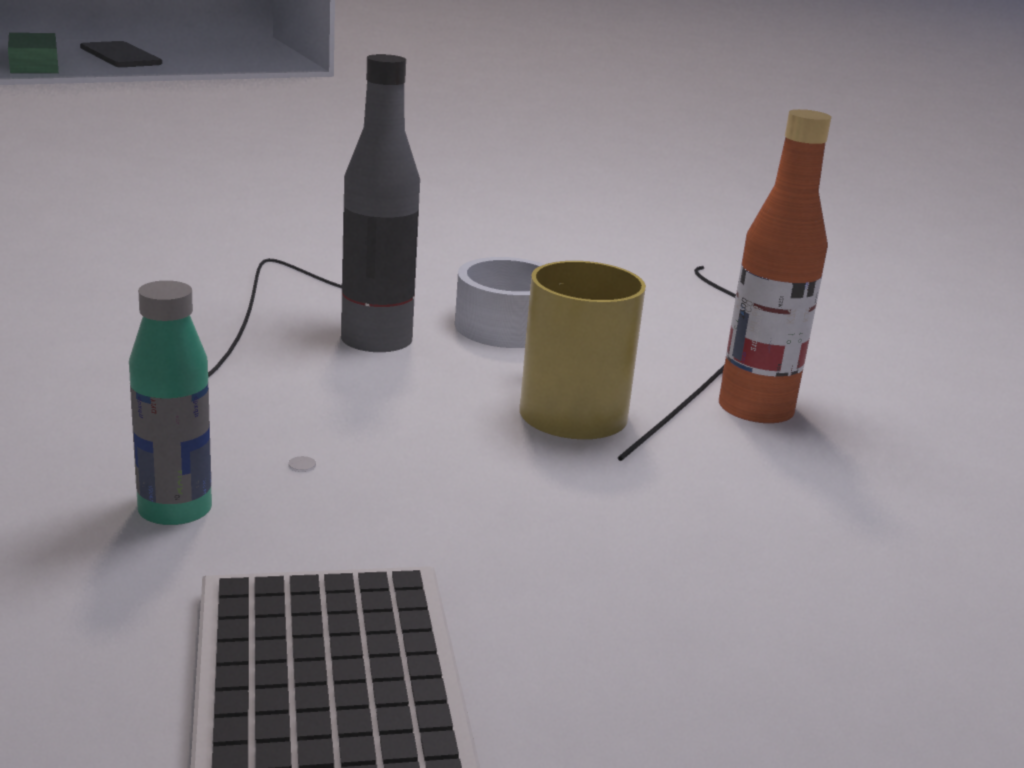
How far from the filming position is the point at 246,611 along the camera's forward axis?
0.65 metres

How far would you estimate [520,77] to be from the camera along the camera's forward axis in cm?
204.0

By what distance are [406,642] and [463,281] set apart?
452 millimetres

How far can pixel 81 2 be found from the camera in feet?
6.49

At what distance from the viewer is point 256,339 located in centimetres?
100.6

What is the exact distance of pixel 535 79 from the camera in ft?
6.68

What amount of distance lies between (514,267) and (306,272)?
202mm

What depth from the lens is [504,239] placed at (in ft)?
4.21

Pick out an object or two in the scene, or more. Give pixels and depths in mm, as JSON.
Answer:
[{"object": "mug", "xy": [581, 348], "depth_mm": 861}]

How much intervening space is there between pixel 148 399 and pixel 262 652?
0.585ft

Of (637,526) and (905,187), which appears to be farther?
(905,187)

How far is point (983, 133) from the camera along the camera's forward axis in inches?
76.13

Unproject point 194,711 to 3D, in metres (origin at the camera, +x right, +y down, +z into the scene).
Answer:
(-0.151, 0.156, 0.584)

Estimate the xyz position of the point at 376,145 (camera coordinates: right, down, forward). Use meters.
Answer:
(-0.104, -0.182, 0.939)

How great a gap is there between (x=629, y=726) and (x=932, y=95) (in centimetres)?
184.3

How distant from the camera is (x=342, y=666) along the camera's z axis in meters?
0.61

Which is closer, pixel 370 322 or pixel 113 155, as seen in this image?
pixel 370 322

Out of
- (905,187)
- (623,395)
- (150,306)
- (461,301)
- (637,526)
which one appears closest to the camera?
(150,306)
